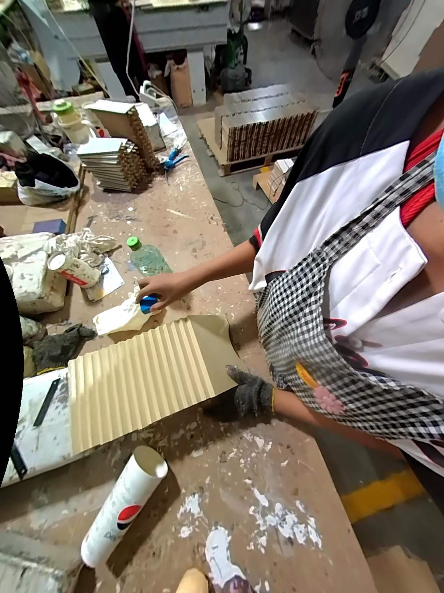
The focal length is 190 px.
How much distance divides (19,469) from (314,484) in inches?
24.09

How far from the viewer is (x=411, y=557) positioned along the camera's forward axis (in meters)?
0.84

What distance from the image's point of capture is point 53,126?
3.866 feet

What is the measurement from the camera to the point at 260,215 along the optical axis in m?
2.04

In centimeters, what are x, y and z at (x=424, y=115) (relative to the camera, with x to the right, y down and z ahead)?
(15.2, -13.6, 14.0)

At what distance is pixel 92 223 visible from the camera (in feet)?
2.69

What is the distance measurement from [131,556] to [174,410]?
0.30 metres

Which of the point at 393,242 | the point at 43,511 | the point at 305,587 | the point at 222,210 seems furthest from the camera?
the point at 222,210

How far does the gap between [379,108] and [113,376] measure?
587mm

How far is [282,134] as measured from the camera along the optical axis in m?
2.11

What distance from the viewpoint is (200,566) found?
0.36 m

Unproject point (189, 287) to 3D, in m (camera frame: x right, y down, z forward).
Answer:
(-0.074, -0.020, 0.426)

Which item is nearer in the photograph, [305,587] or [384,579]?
[305,587]

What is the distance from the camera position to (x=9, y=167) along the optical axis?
97.2 centimetres

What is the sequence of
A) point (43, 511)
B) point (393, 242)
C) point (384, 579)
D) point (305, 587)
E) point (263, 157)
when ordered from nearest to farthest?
point (393, 242)
point (305, 587)
point (43, 511)
point (384, 579)
point (263, 157)

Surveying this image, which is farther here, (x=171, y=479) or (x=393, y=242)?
(x=171, y=479)

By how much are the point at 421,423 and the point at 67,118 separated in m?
1.48

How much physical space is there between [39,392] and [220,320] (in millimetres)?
458

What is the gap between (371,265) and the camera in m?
0.17

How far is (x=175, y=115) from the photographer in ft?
3.92

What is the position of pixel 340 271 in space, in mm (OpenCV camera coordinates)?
(125, -26, 197)

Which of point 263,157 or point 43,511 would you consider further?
point 263,157

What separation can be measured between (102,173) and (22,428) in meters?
0.97
